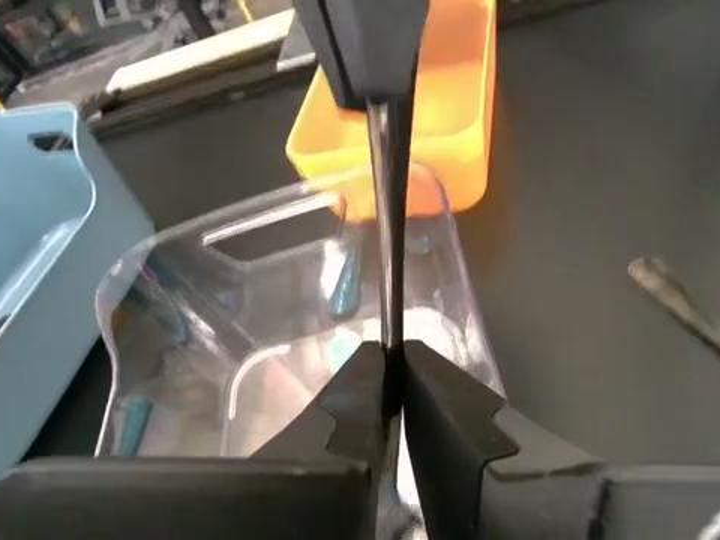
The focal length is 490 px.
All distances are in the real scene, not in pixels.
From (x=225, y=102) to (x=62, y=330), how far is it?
318mm

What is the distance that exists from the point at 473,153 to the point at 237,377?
0.201m

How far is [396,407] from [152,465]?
0.072 meters

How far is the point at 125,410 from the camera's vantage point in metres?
0.229

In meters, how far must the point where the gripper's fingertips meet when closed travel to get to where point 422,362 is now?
0.019

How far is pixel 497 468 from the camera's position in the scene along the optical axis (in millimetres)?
56

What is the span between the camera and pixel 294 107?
0.486m

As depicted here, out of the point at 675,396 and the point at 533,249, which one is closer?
the point at 675,396

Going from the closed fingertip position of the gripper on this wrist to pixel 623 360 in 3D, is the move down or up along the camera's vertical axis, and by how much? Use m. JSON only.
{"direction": "down", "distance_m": 0.025}

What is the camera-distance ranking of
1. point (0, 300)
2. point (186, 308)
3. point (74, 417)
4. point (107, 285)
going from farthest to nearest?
1. point (0, 300)
2. point (74, 417)
3. point (186, 308)
4. point (107, 285)

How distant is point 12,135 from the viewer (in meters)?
0.403

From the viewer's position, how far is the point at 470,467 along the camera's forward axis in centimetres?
6.2

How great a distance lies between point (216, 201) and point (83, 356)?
16.9 centimetres

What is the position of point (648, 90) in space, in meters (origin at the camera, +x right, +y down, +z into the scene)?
(0.202, -0.126, 0.345)

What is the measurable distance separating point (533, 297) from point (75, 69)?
3.745 m

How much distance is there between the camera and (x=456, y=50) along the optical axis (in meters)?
0.410

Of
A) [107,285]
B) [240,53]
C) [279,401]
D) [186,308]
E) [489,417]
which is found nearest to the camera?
[489,417]

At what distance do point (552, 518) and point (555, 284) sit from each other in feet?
0.844

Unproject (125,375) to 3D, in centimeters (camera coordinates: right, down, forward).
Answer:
(-11.5, 5.2, 23.2)

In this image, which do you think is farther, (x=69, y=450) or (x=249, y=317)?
(x=69, y=450)

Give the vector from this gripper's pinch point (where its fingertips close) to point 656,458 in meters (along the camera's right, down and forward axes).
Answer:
(0.125, 0.063, 0.107)

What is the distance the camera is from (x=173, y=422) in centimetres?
26.4

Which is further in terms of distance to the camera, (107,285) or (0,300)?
(0,300)

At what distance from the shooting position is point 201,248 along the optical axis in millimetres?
242

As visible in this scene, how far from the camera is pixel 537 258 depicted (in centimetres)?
29.6

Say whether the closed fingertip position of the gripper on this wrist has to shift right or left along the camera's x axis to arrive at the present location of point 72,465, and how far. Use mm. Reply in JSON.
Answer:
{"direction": "left", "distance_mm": 27}

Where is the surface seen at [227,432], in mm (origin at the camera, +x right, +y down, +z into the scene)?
(-81, 100, 294)
